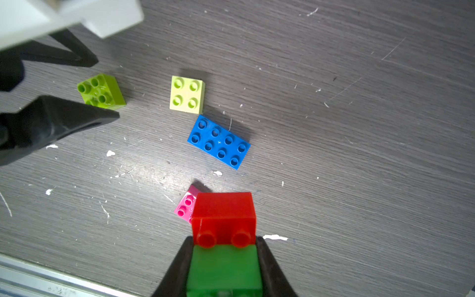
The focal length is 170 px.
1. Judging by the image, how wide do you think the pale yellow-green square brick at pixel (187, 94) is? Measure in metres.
about 0.035 metres
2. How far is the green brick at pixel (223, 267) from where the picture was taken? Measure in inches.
about 2.8 inches
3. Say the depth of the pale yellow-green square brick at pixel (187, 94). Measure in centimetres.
about 17.3 centimetres
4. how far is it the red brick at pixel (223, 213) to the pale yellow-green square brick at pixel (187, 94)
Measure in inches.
about 5.2 inches
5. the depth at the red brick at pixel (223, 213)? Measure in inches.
about 3.1 inches
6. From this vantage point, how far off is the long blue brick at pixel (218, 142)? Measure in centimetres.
about 18.0 centimetres
